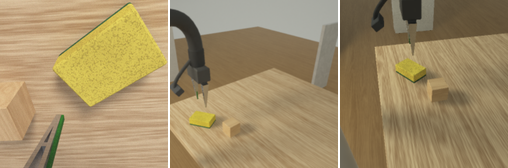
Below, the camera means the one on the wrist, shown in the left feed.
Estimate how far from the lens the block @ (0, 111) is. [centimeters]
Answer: 19.8 cm.
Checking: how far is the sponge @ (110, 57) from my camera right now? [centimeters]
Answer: 16.9 cm.
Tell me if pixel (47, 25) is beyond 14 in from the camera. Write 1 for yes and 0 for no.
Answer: 0
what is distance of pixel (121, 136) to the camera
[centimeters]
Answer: 28.0 cm.
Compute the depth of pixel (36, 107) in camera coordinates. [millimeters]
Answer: 261 mm.
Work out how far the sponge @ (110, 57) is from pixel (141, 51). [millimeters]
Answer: 29 mm.
